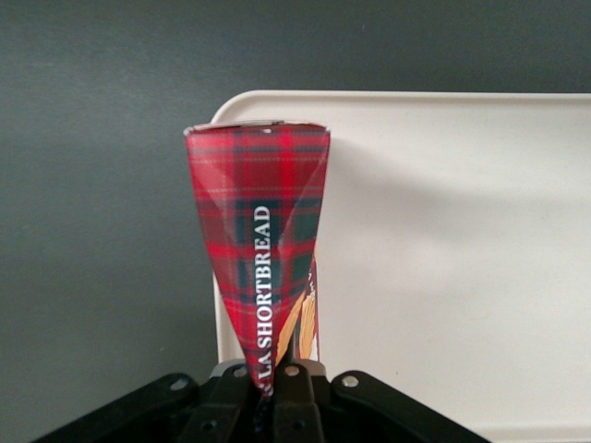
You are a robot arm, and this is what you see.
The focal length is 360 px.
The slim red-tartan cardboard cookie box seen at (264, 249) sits 0.10 m from the camera.
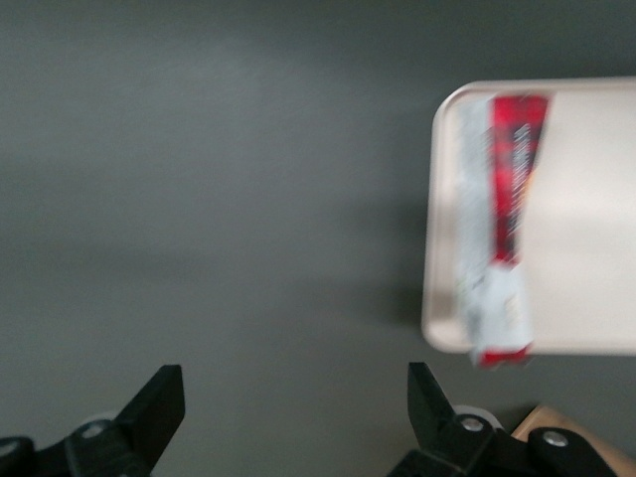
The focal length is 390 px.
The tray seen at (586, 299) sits 0.39 m from the camera.
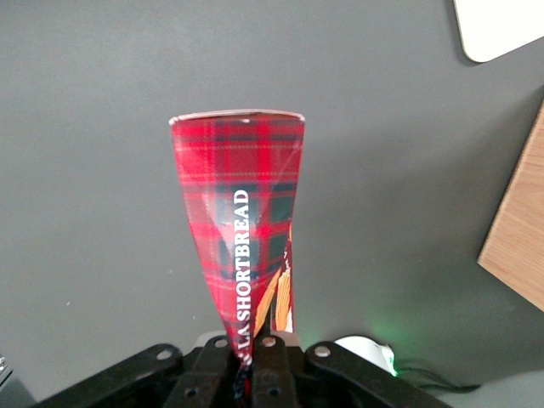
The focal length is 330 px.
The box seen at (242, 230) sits 0.10 m from the camera.
